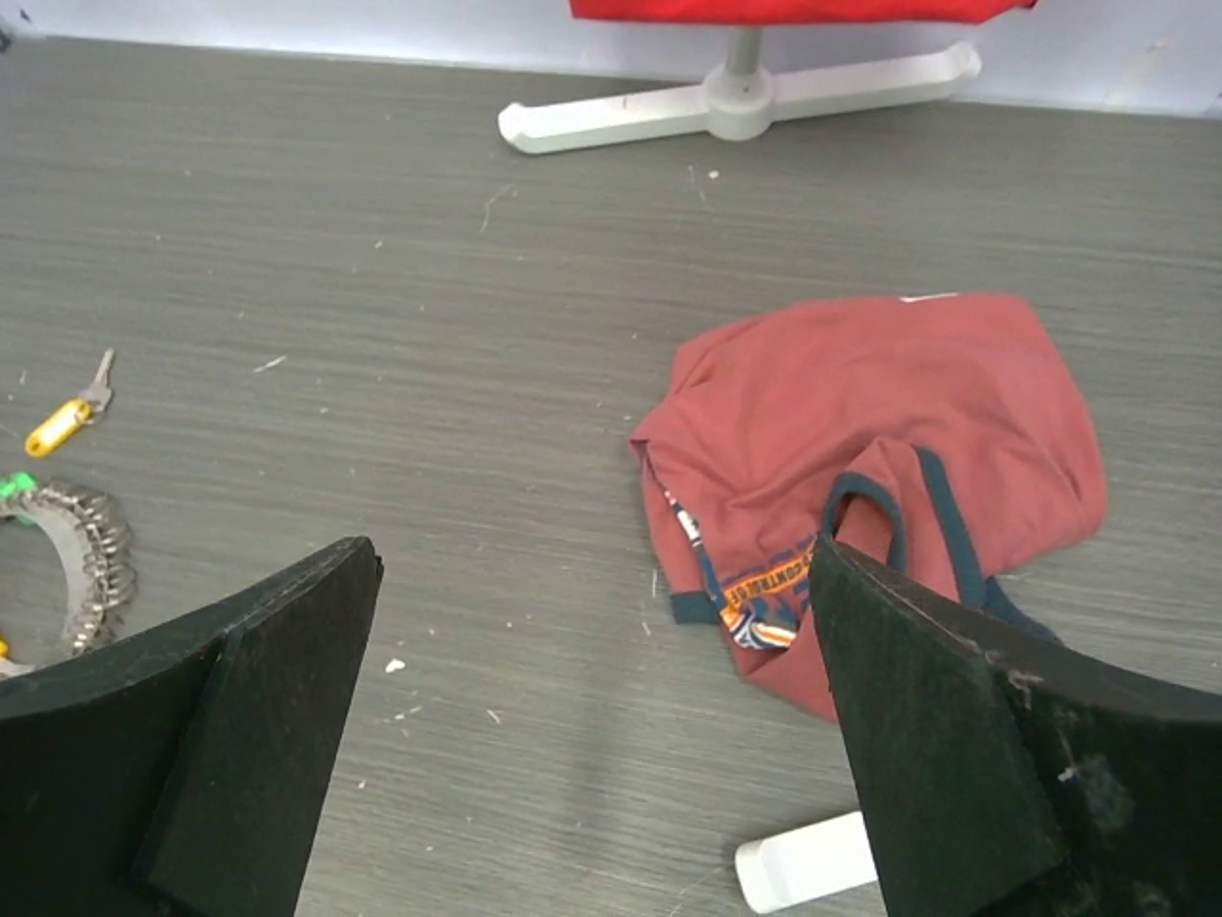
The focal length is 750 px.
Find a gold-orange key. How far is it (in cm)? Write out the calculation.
Pixel: (79, 411)
Endpoints: (34, 457), (108, 378)
Span in the image = √((108 − 34)² + (457 − 378)²) = 108 px
Actual span ≈ 7.1 cm
Depth = focal length × actual span ÷ span in the image = 750 × 7.1 ÷ 108 = 49.3 cm
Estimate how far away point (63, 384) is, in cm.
53.1
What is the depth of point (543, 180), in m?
0.583
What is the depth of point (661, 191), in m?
0.568
